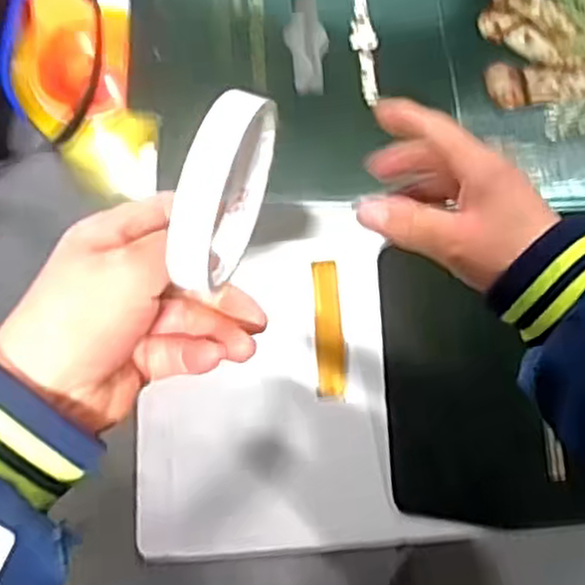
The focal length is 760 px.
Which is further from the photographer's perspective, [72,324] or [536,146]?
[536,146]

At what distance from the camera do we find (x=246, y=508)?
539 mm

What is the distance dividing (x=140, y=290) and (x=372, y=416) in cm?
29.1

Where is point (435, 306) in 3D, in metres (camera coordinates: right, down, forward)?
(0.106, 0.010, 0.550)

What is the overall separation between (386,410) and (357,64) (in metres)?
0.27

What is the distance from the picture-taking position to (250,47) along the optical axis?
58.7 cm

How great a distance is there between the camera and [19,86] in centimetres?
56.5

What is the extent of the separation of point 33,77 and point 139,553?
13.82 inches

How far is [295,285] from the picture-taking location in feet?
1.86

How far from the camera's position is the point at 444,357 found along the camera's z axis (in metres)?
0.55

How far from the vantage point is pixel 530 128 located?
1.909 feet

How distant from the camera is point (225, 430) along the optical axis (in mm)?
549

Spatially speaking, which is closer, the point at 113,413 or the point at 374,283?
the point at 113,413

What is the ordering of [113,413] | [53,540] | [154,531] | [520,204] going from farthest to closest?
[154,531], [520,204], [113,413], [53,540]

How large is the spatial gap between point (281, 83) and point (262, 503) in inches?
12.28

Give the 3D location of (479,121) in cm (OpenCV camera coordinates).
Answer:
(15.0, -13.6, 58.6)

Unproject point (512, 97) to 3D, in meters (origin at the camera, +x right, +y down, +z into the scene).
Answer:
(0.180, -0.158, 0.592)

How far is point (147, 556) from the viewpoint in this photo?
1.742 feet

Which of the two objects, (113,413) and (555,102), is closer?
(113,413)

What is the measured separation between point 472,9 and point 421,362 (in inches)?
12.27

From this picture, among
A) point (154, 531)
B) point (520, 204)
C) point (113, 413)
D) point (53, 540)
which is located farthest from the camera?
point (154, 531)

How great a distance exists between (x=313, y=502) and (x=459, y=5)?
16.69 inches

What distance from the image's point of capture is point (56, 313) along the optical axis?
285 mm
